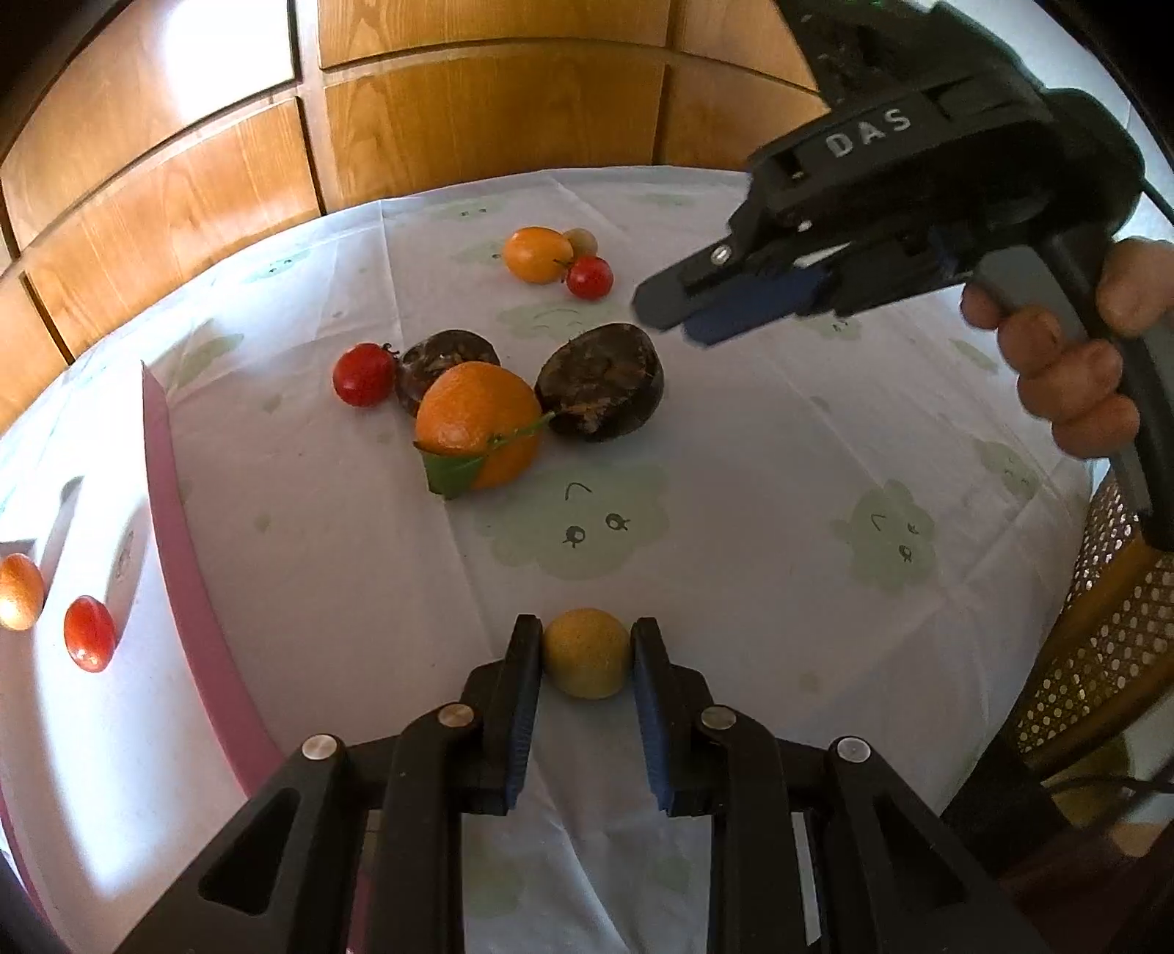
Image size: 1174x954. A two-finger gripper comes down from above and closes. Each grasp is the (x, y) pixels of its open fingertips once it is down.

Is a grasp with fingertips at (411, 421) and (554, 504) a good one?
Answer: Yes

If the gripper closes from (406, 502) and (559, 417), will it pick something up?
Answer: Yes

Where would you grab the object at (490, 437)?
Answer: [[391, 467], [579, 433]]

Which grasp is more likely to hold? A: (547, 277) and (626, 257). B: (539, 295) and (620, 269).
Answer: B

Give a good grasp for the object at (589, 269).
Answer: [[550, 296], [623, 274]]

